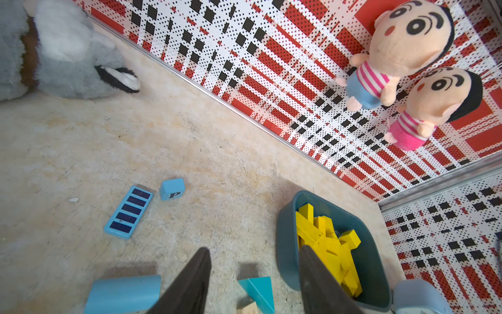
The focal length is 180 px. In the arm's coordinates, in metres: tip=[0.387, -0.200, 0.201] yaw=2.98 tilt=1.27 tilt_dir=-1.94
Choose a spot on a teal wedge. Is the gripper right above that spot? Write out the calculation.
Teal wedge: at (258, 290)
Where the gripper would land: (166, 293)
Error right in the image: about 0.111 m
Error up in the image: about 0.006 m
Image right, in the arm's axes = (cos(yaw), sin(yaw)) = (cos(2.98), sin(2.98)) = (-0.987, 0.161)
Image up, in the arm's axes = (-sin(yaw), cos(yaw)) = (-0.161, -0.987)
Move = error right * image right + error up * image up = 0.111 * (-0.987, 0.161) + 0.006 * (-0.161, -0.987) = (-0.111, 0.012) m
Goal = tip + move = (0.387, -0.200) + (-0.111, 0.012) = (0.276, -0.188) m
Length of the move = sqrt((-0.111)^2 + 0.012^2) = 0.112 m
Lined up (within 0.02 m)? 0.112 >= 0.02, so no
